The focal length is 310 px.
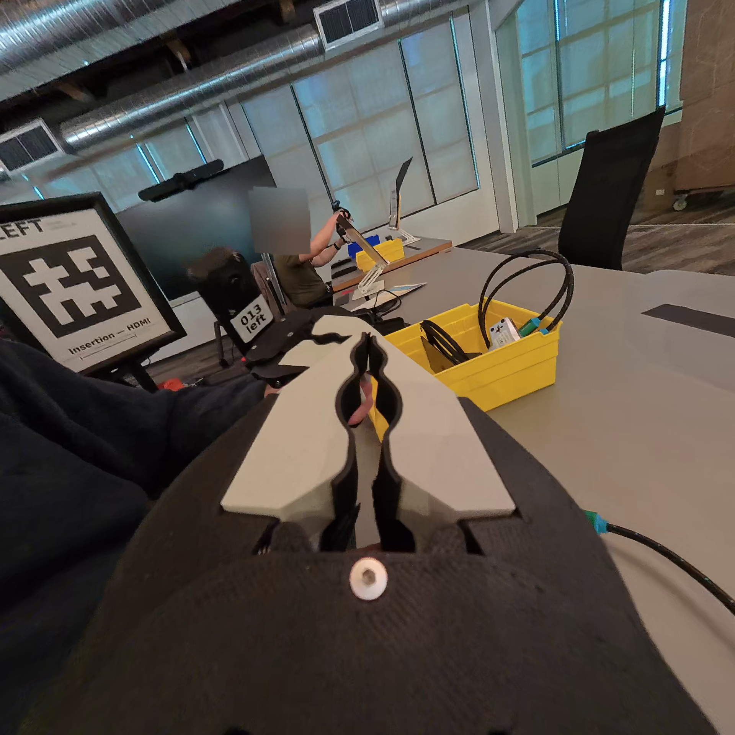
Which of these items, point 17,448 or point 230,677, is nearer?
point 230,677

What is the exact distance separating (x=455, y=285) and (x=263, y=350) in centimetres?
99.2

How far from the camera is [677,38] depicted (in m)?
4.052

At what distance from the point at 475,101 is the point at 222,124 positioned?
346.9 cm

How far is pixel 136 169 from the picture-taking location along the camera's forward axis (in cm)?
423.4

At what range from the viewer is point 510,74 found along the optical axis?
4.049 meters

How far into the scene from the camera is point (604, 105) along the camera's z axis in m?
4.434

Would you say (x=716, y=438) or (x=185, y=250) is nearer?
(x=716, y=438)

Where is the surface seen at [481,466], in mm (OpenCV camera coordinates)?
(27, 23, 73)

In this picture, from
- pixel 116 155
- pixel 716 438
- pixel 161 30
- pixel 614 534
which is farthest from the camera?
pixel 116 155

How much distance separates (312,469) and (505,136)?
5631 millimetres

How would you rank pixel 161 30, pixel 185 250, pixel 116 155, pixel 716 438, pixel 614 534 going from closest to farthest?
pixel 614 534 < pixel 716 438 < pixel 161 30 < pixel 185 250 < pixel 116 155

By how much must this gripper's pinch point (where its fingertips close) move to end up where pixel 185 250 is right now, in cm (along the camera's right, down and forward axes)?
(-201.1, -127.8, 324.6)

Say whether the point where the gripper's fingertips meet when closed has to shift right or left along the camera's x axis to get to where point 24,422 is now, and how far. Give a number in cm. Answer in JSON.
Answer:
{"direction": "left", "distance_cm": 31.2}

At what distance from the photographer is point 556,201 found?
15.729 ft

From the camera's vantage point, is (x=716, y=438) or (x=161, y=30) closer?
(x=716, y=438)

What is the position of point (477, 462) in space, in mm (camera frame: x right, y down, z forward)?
(26, 23, 74)

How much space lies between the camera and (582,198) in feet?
3.838

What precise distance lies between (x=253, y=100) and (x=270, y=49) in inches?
35.84

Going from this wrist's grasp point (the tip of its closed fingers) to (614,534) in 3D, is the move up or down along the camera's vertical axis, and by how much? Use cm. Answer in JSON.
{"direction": "down", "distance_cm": 16.4}

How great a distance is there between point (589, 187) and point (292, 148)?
4.510 metres

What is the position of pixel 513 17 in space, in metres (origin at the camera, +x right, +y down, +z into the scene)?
(1.783, -4.274, 3.764)

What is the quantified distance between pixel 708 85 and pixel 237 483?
14.125 ft

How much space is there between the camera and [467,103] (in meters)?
4.361

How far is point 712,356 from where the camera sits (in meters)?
0.414

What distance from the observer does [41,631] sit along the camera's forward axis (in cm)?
17.8

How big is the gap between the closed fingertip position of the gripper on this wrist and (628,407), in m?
0.409
